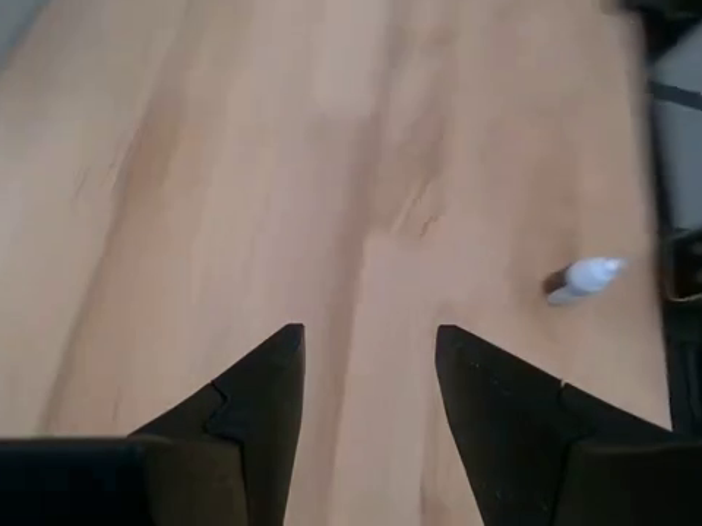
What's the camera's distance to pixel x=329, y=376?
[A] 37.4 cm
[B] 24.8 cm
B
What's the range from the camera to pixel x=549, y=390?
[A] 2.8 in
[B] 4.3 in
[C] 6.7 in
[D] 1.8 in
A
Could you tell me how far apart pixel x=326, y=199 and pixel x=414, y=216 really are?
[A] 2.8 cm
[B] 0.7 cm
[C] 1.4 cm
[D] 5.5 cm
D
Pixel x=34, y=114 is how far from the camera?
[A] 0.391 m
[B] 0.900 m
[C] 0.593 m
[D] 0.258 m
D
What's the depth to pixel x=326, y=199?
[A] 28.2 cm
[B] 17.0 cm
A
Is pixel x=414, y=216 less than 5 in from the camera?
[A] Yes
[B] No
B
